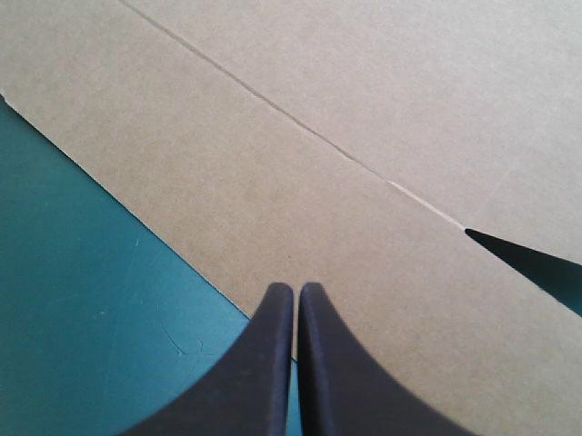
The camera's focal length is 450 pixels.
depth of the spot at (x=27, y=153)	27.6 centimetres
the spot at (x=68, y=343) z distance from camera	22.5 centimetres
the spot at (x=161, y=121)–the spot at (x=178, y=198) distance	5.6 centimetres
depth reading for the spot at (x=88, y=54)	31.5 centimetres
